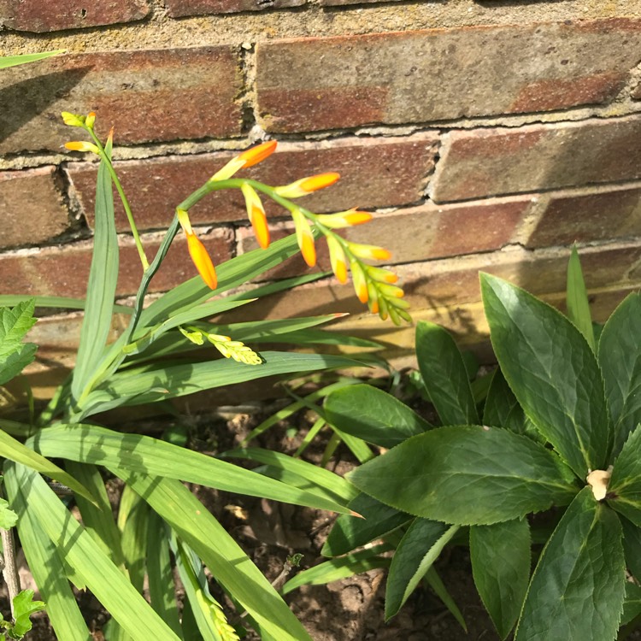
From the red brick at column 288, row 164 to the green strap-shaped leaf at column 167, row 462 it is 0.189 metres.
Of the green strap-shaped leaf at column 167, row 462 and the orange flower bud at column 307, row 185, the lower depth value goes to the orange flower bud.
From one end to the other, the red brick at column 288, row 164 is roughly 0.217 metres.
